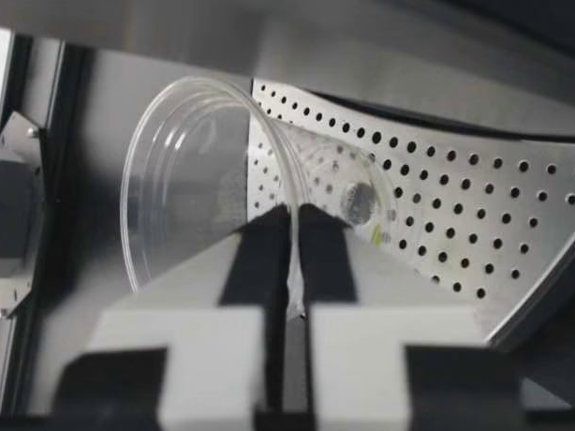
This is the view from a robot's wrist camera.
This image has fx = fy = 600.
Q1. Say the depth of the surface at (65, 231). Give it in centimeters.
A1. Depth: 54.0 centimeters.

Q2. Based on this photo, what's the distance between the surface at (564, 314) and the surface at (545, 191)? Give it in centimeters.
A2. Around 4.8 centimeters, point to point.

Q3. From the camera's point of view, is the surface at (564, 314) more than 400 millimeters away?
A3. no

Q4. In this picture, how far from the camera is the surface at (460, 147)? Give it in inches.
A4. Approximately 8.1 inches.

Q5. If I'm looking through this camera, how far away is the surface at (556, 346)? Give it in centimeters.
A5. Maybe 20.3 centimeters.

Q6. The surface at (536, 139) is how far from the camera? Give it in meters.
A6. 0.184 meters or so.

